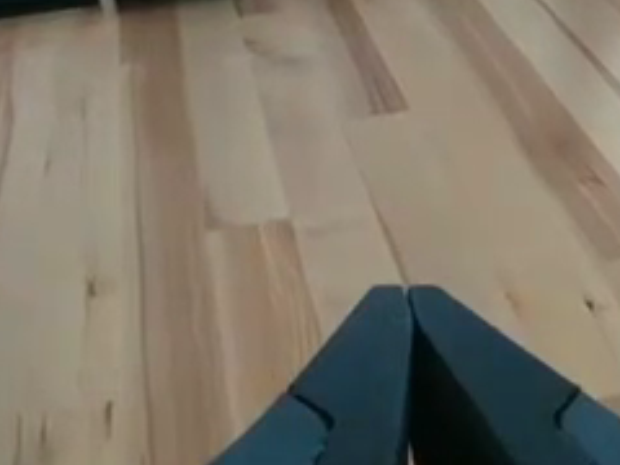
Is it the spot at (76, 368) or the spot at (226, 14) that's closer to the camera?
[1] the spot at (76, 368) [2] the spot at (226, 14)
1
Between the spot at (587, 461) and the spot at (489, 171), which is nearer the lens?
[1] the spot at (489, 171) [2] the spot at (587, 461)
2
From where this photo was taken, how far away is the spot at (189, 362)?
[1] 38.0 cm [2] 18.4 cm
1
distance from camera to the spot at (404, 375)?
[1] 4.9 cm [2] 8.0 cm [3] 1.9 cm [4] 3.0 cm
2
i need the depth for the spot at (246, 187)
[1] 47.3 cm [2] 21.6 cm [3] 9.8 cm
1
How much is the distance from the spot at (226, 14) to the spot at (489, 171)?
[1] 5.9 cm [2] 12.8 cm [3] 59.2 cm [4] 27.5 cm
4
